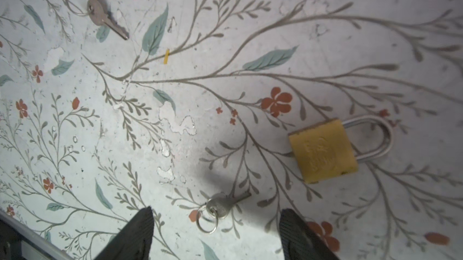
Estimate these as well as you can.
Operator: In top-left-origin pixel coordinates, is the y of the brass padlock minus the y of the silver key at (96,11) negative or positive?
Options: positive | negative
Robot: positive
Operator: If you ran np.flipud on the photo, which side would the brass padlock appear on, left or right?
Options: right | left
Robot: right
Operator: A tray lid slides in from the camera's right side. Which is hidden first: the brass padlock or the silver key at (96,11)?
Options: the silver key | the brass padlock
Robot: the brass padlock
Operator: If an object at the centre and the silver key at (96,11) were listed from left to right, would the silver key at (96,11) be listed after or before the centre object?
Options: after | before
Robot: before
